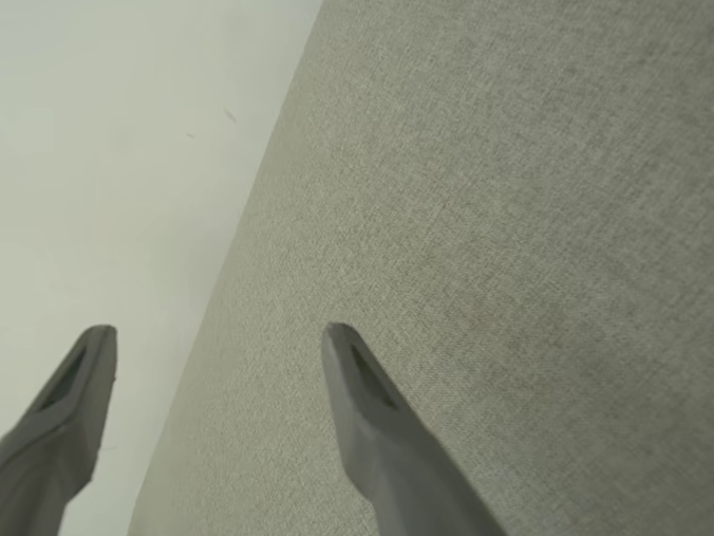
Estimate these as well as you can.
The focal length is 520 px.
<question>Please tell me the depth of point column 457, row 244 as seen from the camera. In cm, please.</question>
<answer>Its depth is about 18.4 centimetres.</answer>
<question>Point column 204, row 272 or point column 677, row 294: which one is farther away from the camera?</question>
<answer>Point column 204, row 272 is deeper.</answer>
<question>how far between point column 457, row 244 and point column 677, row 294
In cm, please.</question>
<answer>Somewhere around 6.6 centimetres.</answer>
